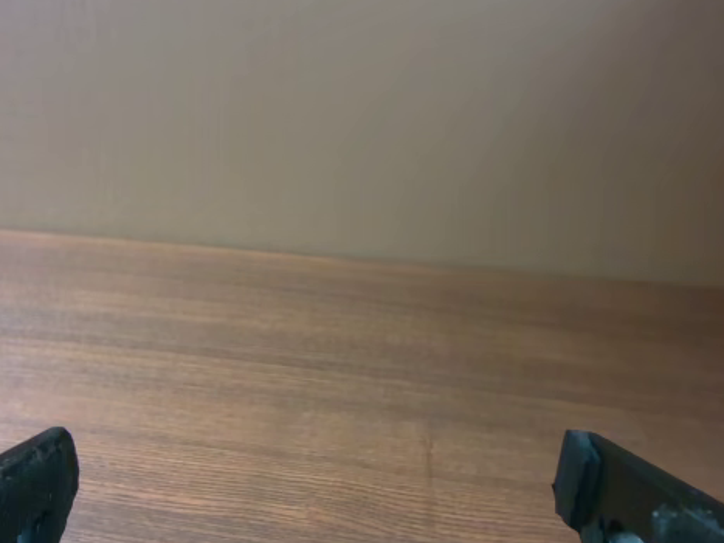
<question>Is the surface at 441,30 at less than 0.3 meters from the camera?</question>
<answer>no</answer>
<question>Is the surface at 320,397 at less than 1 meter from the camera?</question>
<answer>yes</answer>
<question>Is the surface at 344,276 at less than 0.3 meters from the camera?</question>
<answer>no</answer>
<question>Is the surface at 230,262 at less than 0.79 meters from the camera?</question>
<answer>yes</answer>
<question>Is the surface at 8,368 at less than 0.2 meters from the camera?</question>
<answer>no</answer>
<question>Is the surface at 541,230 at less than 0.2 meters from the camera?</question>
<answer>no</answer>
